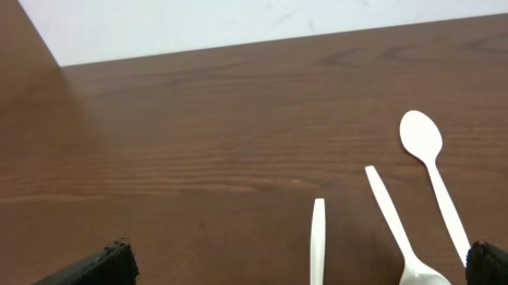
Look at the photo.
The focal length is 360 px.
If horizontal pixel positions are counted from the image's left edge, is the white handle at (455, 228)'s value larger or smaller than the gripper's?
Larger
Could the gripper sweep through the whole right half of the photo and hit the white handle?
Yes
